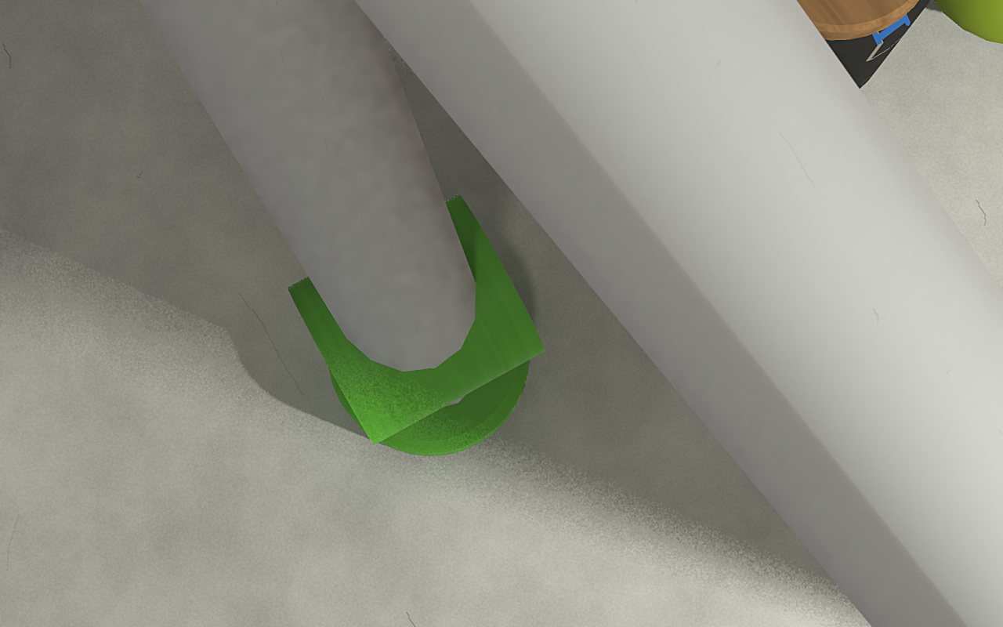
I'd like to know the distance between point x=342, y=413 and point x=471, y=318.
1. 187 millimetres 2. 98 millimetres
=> 1. 187 millimetres
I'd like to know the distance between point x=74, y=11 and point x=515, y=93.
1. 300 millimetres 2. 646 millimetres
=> 2. 646 millimetres
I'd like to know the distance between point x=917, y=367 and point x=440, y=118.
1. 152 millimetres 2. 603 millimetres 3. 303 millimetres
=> 2. 603 millimetres
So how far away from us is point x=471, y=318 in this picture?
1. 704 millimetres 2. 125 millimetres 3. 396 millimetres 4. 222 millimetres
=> 1. 704 millimetres
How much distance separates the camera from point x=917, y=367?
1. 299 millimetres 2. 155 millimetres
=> 1. 299 millimetres
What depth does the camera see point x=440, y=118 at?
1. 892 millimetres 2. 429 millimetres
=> 1. 892 millimetres
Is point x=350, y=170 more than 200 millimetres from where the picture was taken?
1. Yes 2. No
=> 1. Yes
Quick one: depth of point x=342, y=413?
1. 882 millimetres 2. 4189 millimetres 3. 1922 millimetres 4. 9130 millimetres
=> 1. 882 millimetres
